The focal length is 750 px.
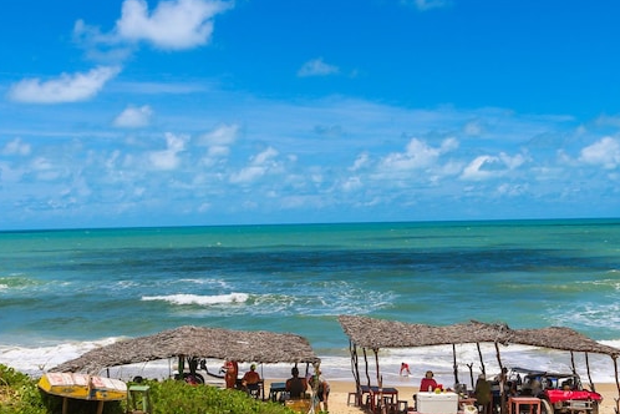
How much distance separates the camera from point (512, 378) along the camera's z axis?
21158 millimetres

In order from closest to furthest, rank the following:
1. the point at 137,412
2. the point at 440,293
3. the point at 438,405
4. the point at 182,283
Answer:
the point at 137,412 → the point at 438,405 → the point at 440,293 → the point at 182,283

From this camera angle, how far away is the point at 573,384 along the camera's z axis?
17.9 metres

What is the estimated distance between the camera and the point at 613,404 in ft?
63.5

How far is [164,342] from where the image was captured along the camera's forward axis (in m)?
18.2

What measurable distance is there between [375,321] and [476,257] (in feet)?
190

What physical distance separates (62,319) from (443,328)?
944 inches

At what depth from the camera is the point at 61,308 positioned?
41.3 metres

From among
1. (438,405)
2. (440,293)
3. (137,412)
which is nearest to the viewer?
(137,412)

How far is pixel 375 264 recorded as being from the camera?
69093 mm

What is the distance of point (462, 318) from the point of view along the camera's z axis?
112 feet

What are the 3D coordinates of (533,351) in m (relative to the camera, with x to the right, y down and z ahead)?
(8.39, 5.42, 27.29)

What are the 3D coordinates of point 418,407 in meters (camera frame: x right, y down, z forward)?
(2.53, 4.67, 17.13)

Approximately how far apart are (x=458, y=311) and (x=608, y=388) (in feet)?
50.4

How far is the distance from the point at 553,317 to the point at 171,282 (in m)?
31.8

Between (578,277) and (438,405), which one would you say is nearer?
(438,405)

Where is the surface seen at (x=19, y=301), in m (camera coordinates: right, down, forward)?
(-16.65, 5.49, 45.11)

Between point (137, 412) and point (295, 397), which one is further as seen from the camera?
point (295, 397)

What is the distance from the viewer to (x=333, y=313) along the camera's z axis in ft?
123

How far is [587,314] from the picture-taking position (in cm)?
3403

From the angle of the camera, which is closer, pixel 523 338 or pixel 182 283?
pixel 523 338

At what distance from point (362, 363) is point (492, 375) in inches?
192

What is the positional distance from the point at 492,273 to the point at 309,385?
1556 inches
